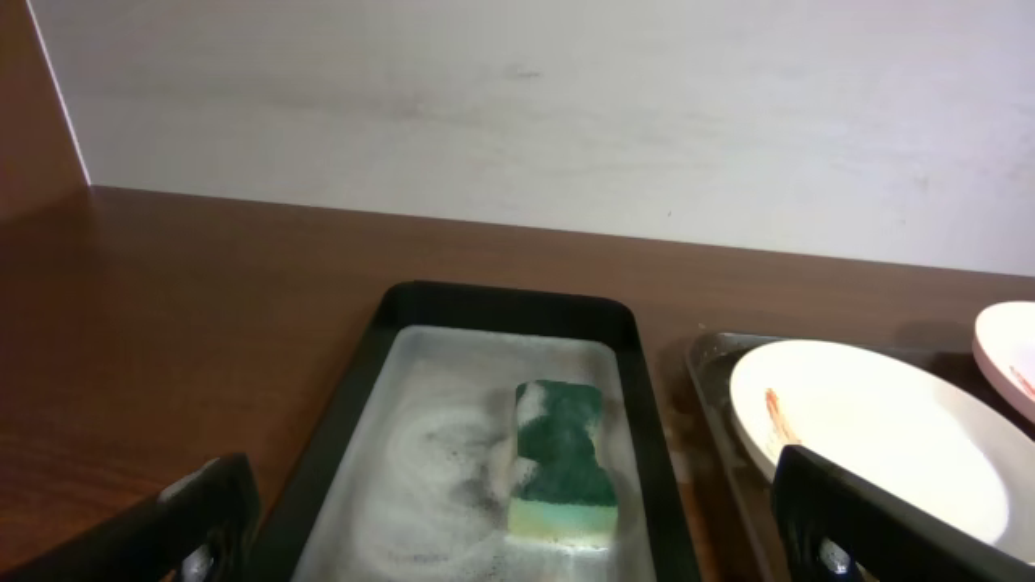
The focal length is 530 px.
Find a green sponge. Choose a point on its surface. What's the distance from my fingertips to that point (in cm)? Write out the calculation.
Where the fingertips would meet: at (513, 478), depth ~ 9.5 cm
Green sponge: at (561, 511), depth ~ 25.5 cm
Ahead = object depth - fingertip depth = 25.5 - 9.5 = 16.0 cm
Right of the fingertips ~ 2.2 cm
Down from the fingertips ~ 7.3 cm
Straight-line distance = sqrt(ahead**2 + right**2 + down**2) = sqrt(16.0**2 + 2.2**2 + 7.3**2) = 17.7 cm
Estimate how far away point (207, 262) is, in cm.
49.3
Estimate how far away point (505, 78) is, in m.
0.545
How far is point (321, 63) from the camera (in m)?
0.550
